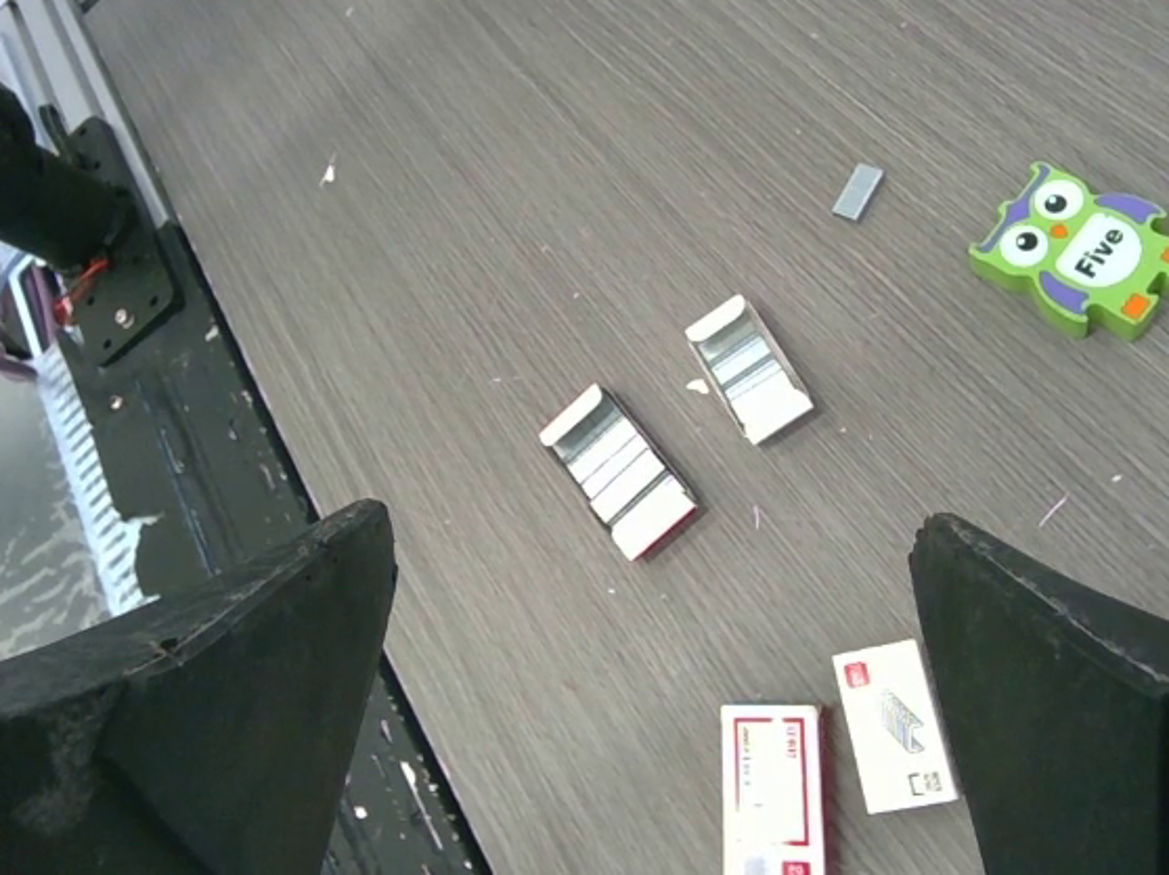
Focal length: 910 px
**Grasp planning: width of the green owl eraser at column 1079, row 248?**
67 mm

